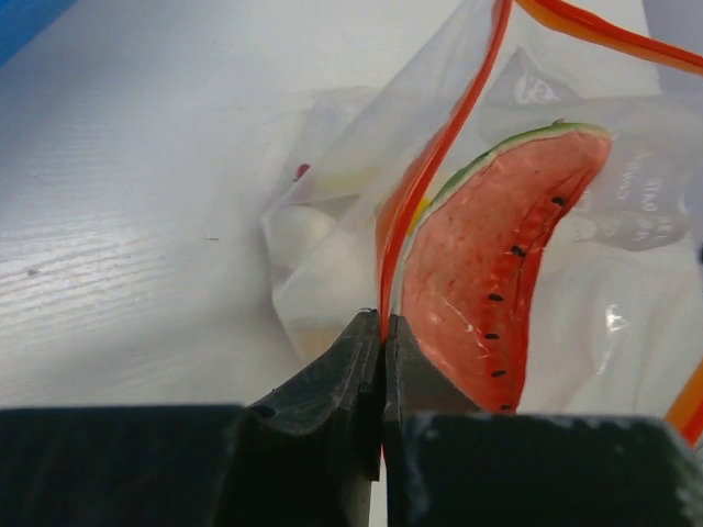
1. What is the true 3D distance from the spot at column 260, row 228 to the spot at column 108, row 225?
About 8.5 cm
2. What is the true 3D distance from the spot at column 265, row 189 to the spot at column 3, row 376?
About 16.9 cm
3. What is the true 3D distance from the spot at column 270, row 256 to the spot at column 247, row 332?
About 5.0 cm
